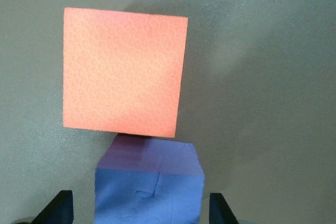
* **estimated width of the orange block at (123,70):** 2.3 inches
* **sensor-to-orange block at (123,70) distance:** 4.5 inches
